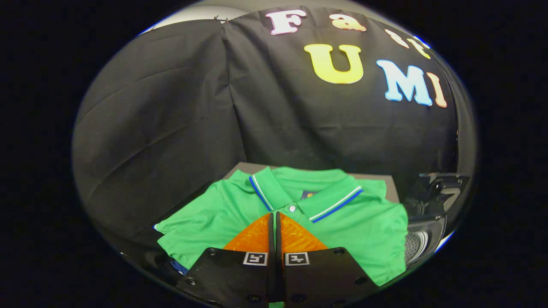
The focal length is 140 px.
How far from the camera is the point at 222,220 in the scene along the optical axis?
195 millimetres

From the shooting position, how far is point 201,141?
1.952 ft

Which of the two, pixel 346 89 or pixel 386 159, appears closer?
pixel 346 89

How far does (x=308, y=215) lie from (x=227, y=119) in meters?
0.675

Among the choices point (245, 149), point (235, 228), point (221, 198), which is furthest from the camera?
point (245, 149)

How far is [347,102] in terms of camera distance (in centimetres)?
63.4

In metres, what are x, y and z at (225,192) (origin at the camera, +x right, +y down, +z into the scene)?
(-0.100, 0.073, 0.252)

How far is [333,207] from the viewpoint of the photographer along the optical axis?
0.191 m

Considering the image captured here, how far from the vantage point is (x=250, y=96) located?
2.234 ft

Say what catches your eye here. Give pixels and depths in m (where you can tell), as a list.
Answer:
- small pale button (292, 208): 0.206 m
- perforated metal drum (412, 246)
- grey flat table (391, 184): 0.216 m
- green polo shirt (222, 214): 0.208 m
- dark raised lid (441, 188)
- collar (334, 203): 0.194 m

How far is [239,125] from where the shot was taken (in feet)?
2.481

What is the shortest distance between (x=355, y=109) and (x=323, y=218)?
2.343 feet

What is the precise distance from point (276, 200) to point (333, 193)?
93 mm

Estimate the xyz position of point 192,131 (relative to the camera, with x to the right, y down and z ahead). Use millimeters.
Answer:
(-391, -147, 551)

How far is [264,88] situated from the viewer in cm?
66.5

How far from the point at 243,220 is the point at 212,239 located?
0.063 m

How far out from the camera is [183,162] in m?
0.543

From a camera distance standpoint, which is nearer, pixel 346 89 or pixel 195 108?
pixel 195 108
